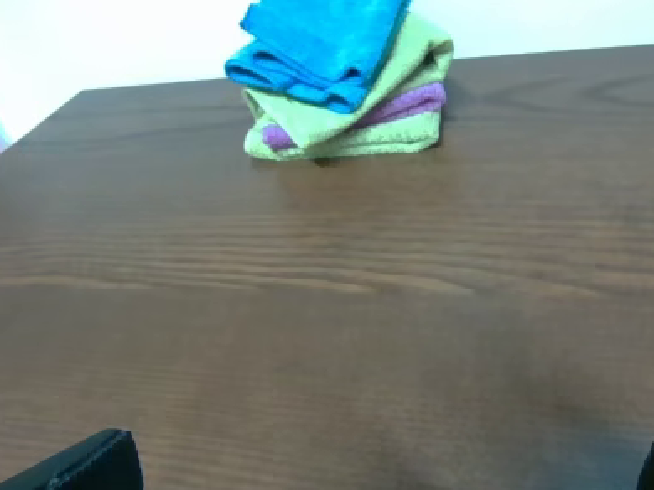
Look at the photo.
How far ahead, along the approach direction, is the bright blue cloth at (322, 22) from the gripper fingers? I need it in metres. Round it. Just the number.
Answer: 0.40
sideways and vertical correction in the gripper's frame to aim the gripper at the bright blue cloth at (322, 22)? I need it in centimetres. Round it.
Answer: left: 5, up: 6
